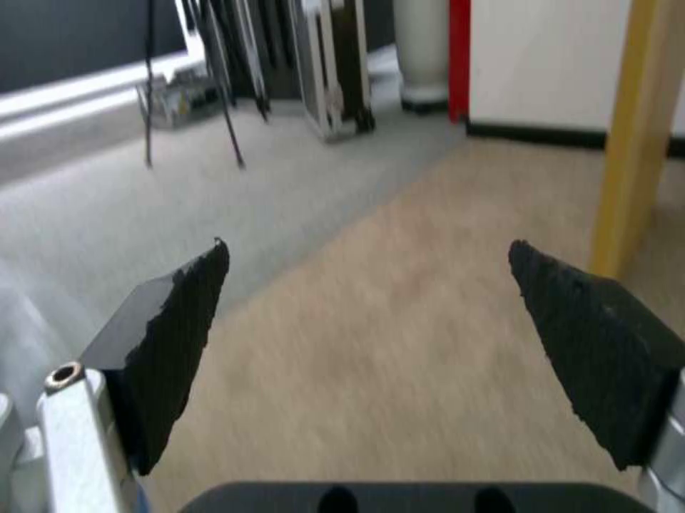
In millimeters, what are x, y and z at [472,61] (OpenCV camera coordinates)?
(440, -490, 1199)

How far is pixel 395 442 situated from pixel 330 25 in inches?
49.49

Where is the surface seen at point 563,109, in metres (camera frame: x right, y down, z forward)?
(0.642, -0.313, 1.021)

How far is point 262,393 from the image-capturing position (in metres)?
0.555

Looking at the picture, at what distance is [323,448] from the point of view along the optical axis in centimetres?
47.0

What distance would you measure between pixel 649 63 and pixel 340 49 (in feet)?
3.833

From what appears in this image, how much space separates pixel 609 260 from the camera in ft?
1.699

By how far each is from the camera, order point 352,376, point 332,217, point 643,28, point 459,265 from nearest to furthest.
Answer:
point 643,28
point 352,376
point 459,265
point 332,217

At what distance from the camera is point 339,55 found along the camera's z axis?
1.422 metres

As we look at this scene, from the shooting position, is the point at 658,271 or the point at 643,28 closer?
the point at 643,28

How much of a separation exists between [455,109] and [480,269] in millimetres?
899

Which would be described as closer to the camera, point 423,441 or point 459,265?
point 423,441

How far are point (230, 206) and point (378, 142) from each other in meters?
0.633

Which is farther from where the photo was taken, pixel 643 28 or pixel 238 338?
pixel 238 338

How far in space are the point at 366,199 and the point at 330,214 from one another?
0.119 meters

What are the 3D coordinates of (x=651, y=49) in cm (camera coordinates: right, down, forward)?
(35.2, -17.3, 40.0)

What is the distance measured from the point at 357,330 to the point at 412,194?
498 millimetres

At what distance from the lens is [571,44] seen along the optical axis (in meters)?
0.961

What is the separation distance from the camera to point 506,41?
42.97 inches

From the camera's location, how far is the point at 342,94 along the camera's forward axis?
1.469m

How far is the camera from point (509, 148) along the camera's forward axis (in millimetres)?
1175

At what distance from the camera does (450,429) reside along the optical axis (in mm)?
462

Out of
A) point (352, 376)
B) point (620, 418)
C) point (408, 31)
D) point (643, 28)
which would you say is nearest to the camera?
point (620, 418)
